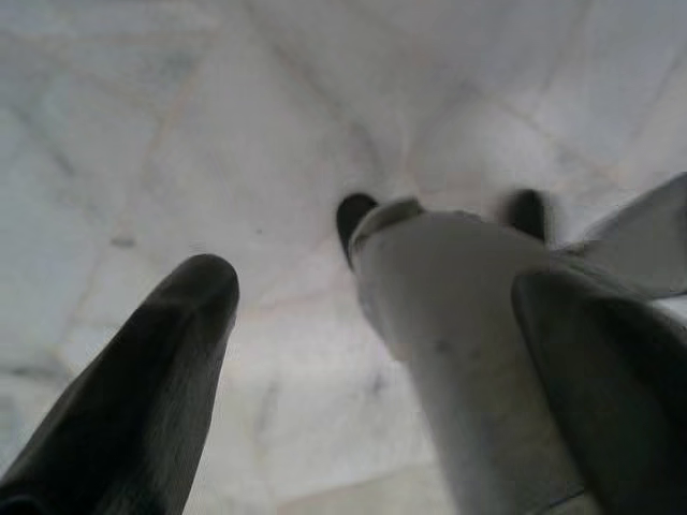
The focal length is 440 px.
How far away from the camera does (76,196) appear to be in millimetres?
572

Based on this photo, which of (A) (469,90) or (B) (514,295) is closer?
(B) (514,295)

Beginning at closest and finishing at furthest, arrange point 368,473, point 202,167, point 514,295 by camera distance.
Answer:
point 514,295 < point 202,167 < point 368,473

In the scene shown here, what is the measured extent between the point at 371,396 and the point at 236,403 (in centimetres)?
19.1

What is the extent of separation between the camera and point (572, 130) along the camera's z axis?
57.4 cm

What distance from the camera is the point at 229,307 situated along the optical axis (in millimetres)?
96

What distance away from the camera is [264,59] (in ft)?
1.86

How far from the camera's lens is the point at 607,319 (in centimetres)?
7.2

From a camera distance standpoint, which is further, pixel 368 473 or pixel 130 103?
pixel 368 473

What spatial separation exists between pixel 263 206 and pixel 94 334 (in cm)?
29.8

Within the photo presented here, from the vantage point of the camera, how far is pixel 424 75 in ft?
1.90

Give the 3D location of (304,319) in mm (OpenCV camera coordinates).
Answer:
(-59, 86, 600)

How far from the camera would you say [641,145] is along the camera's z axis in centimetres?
57.7

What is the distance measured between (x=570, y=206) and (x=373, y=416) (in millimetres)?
399

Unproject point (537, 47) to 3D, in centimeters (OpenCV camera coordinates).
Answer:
(25.2, -27.7, 57.7)

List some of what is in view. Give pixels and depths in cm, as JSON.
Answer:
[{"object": "pale marble floor", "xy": [161, 128], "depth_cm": 57.4}]

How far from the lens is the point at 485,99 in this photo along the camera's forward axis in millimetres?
579

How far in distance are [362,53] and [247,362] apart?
1.456 ft
